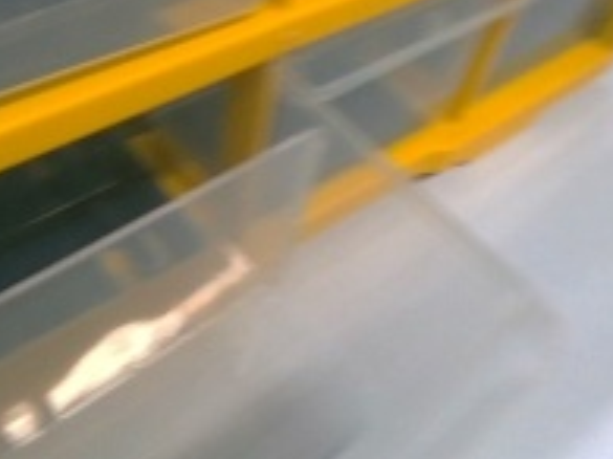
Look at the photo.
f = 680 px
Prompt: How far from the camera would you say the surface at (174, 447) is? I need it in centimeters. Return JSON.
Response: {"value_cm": 22.0}

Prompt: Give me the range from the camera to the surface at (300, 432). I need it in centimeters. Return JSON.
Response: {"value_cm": 23.2}

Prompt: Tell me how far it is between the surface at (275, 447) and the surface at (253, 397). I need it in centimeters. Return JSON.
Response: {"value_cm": 1.9}

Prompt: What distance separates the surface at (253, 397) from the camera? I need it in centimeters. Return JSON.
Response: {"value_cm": 23.7}

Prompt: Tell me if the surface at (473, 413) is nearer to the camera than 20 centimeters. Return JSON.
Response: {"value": false}

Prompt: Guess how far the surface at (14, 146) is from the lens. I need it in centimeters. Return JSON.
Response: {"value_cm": 13.7}

